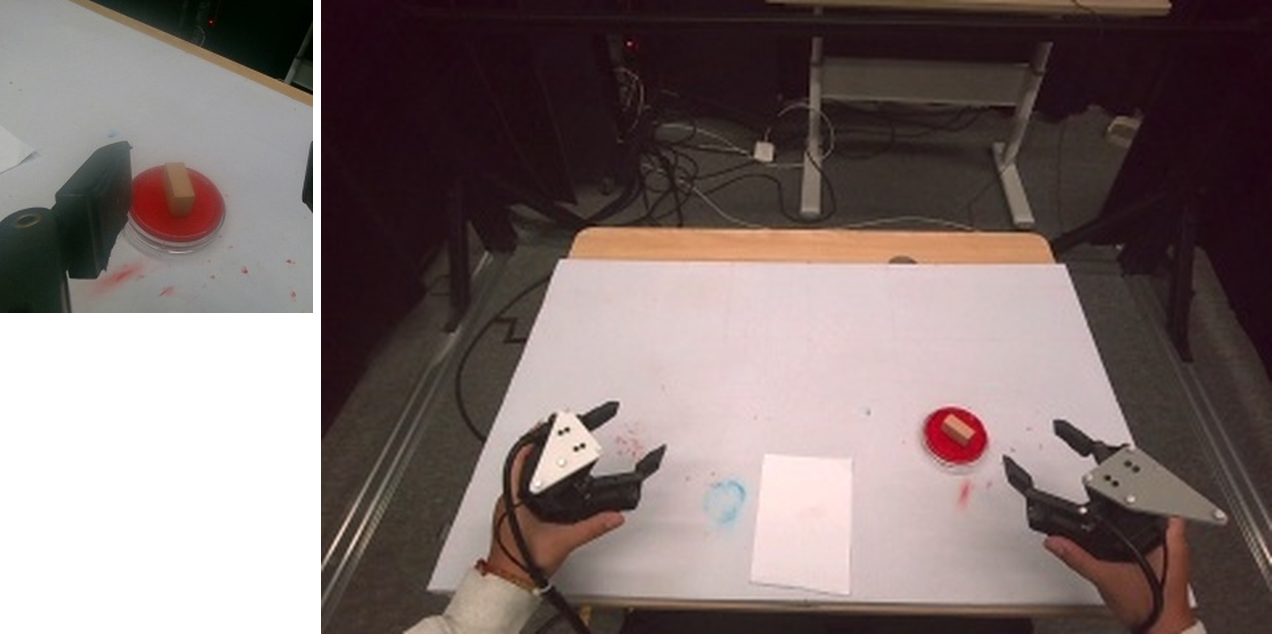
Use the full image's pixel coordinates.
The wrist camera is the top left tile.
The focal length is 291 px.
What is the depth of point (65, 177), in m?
0.24
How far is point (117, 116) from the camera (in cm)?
32.0
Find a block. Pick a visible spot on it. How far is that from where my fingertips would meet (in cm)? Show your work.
Where the fingertips would meet: at (218, 169), depth: about 11.2 cm
Block: at (177, 190), depth: about 20.3 cm
Forward = object depth - fingertip depth = 20.3 - 11.2 = 9.1 cm
Right of the fingertips: about -2.1 cm
Down from the fingertips: about 1.9 cm
Total distance = sqrt(forward^2 + right^2 + down^2) = sqrt(9.1^2 + (-2.1)^2 + 1.9^2) = 9.5 cm
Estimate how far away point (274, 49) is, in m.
1.75
